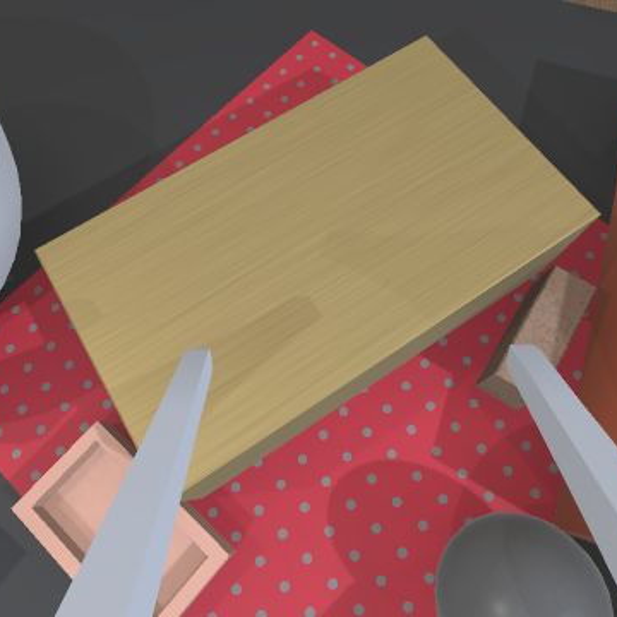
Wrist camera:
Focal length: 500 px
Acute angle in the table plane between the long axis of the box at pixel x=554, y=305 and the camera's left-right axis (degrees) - 57 deg
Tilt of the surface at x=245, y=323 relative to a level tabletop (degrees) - 0 deg
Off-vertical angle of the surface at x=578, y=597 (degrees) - 67 deg
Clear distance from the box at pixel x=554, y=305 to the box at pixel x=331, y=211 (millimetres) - 3 millimeters
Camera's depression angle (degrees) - 71 deg
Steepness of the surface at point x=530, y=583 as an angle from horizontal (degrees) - 23 deg
